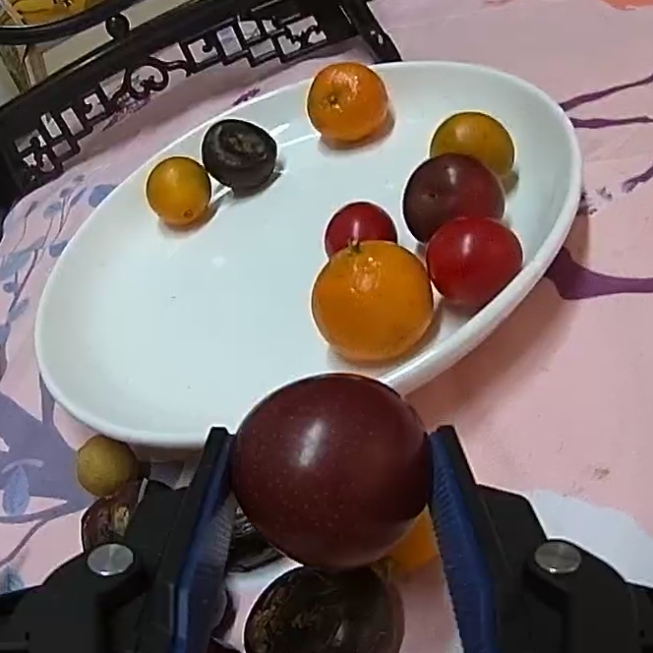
What is the camera-relative position of the dark red plum, in metres, with the axes x right, y down, z forward?
(-0.001, 0.032, 0.104)
